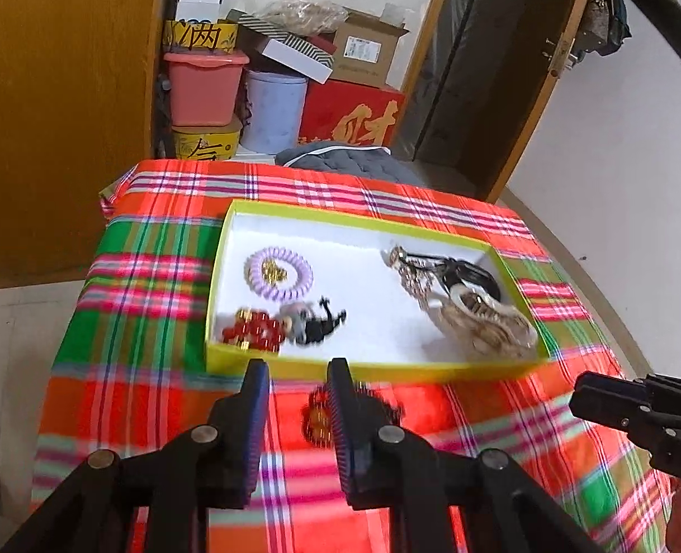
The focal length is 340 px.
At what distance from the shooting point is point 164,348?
0.201 m

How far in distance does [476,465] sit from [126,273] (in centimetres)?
26.2

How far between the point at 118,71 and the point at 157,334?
54.0 centimetres

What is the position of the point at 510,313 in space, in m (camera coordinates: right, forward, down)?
(0.151, 0.276, 0.032)

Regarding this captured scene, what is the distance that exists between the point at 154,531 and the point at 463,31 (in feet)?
6.648

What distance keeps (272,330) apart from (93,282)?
0.481ft

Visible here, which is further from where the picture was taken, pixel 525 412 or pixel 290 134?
pixel 290 134

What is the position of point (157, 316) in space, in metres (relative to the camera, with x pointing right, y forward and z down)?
(-0.127, 0.216, 0.028)

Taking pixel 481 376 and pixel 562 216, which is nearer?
pixel 481 376

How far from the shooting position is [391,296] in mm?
299

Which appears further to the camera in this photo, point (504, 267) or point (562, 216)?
point (562, 216)

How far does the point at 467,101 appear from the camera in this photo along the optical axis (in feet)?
5.756

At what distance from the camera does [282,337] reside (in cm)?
22.6

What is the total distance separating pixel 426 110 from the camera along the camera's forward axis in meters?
1.718

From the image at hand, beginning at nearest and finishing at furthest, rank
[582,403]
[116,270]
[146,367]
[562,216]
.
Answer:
[582,403]
[146,367]
[116,270]
[562,216]

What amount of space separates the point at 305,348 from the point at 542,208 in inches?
78.38

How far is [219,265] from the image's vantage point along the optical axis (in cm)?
23.4

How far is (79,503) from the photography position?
0.045m

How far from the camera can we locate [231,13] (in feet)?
2.567

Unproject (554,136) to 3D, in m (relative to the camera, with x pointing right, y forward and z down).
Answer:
(1.239, 1.565, -0.785)

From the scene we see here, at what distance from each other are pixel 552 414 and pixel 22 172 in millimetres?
926

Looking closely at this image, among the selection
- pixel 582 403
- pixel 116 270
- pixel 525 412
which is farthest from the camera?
pixel 525 412

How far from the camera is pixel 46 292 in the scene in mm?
671
